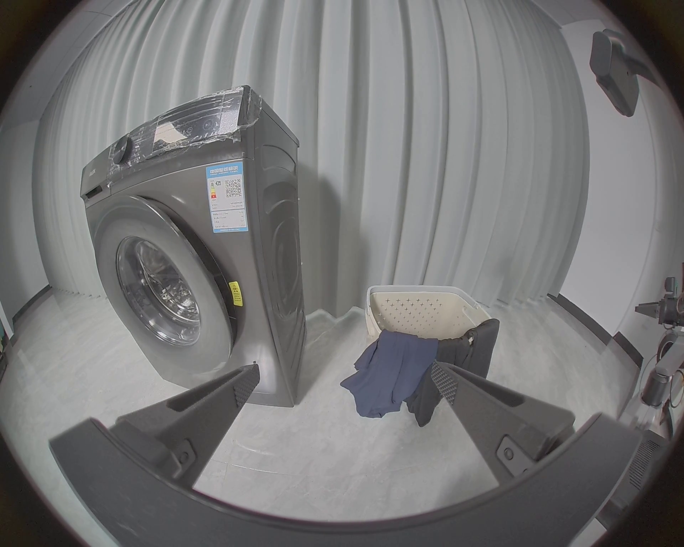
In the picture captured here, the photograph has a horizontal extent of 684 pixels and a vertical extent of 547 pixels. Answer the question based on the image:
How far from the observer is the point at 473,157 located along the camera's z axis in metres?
0.667

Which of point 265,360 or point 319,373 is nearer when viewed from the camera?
point 265,360

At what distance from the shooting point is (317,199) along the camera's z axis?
0.805 meters

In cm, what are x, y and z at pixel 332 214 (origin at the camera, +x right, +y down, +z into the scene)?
(-4.1, -25.4, 78.7)

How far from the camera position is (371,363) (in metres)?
0.431

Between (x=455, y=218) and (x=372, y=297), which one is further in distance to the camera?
(x=455, y=218)

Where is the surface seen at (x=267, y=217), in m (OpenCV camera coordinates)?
(-0.143, -0.107, 0.335)

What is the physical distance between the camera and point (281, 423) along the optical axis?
0.492 meters

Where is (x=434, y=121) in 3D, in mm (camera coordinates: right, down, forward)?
(399, -657, 608)

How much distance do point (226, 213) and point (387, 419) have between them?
0.729 metres

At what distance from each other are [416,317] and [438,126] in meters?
0.817

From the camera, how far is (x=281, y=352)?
0.439 metres

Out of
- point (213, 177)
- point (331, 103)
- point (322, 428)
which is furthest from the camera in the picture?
point (331, 103)

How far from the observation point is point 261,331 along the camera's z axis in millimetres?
371

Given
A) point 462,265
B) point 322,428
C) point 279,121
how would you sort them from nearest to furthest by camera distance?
point 279,121
point 322,428
point 462,265

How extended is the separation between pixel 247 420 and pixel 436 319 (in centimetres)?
79.9

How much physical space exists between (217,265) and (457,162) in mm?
1033

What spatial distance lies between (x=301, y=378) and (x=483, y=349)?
25.04 inches

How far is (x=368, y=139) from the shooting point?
712 mm

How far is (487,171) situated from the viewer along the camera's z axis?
2.405 feet

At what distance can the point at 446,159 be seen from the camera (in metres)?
0.744

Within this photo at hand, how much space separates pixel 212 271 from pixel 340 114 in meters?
0.733

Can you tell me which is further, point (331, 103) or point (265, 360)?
point (331, 103)
